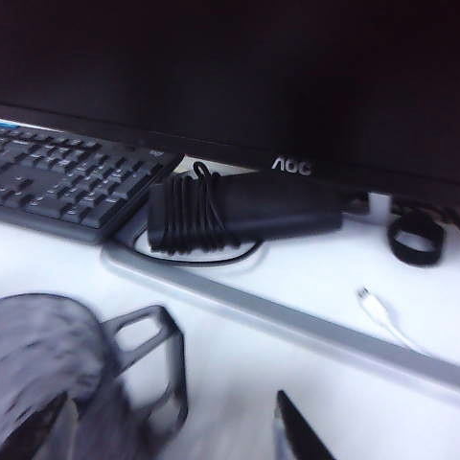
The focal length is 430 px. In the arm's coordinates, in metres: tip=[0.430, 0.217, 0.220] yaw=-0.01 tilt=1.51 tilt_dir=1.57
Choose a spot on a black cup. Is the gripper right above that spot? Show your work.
Black cup: pixel (4, 374)
Where the gripper would land: below the picture
Error right in the picture ≈ -0.069 m
Error up in the picture ≈ 0.038 m
Picture right, in the arm's axes = (cos(yaw), sin(yaw)) = (cos(-0.01), sin(-0.01)) = (1.000, -0.010)
Picture up, in the arm's axes = (-sin(yaw), cos(yaw)) = (0.010, 1.000)
Move = error right * picture right + error up * picture up = -0.069 * (1.000, -0.010) + 0.038 * (0.010, 1.000) = (-0.069, 0.039) m
Target = tip + move = (0.430, 0.217) + (-0.069, 0.039) = (0.361, 0.256) m
Distance to move = sqrt((-0.069)^2 + 0.039^2) = 0.079 m
Lined up (within 0.02 m)? 0.079 >= 0.02, so no
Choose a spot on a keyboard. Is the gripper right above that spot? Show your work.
Keyboard: pixel (28, 177)
Where the gripper would land: below the picture
Error right in the picture ≈ -0.179 m
Error up in the picture ≈ 0.296 m
Picture right, in the arm's axes = (cos(yaw), sin(yaw)) = (cos(-0.01), sin(-0.01)) = (1.000, -0.010)
Picture up, in the arm's axes = (-sin(yaw), cos(yaw)) = (0.010, 1.000)
Move = error right * picture right + error up * picture up = -0.179 * (1.000, -0.010) + 0.296 * (0.010, 1.000) = (-0.176, 0.298) m
Target = tip + move = (0.430, 0.217) + (-0.176, 0.298) = (0.254, 0.515) m
Distance to move = sqrt((-0.176)^2 + 0.298^2) = 0.346 m
Lined up (within 0.02 m)? 0.346 >= 0.02, so no
